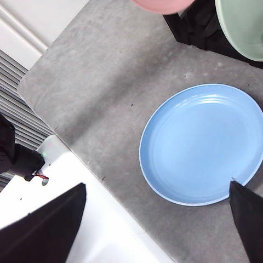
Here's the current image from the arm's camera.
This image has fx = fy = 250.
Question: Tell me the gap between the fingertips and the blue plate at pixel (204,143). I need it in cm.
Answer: 26.9 cm.

